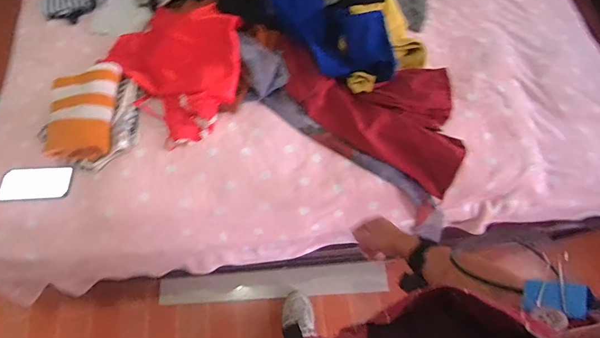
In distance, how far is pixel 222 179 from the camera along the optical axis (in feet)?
2.954

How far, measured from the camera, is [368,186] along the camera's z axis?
0.917 metres

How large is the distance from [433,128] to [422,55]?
0.246 metres

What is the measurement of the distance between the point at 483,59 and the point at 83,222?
1.157 metres

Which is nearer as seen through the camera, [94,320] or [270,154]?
[270,154]

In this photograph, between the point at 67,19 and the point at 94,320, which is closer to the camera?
the point at 67,19

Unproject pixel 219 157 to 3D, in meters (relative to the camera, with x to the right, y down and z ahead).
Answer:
(-0.200, -0.029, 0.909)

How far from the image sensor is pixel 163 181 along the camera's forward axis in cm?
87.0

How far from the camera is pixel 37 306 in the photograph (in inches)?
48.52

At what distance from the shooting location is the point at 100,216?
843mm

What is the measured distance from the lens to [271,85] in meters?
0.940

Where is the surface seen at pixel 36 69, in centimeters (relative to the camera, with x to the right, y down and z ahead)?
(-75.3, -28.5, 101.0)

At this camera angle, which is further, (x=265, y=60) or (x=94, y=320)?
(x=94, y=320)

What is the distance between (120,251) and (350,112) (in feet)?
2.140

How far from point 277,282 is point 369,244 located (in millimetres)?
696

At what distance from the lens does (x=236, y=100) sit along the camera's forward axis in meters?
0.933

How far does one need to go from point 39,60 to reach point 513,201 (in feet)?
4.446

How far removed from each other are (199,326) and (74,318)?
443mm

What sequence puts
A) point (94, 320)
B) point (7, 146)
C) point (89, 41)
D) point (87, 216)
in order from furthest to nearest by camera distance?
point (94, 320)
point (89, 41)
point (7, 146)
point (87, 216)

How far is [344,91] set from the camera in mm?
958

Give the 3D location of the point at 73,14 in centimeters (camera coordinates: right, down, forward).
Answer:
(-68.9, -47.1, 107.9)

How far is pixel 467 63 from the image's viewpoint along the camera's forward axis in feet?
3.589

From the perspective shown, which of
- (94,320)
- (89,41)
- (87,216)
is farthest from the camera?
(94,320)
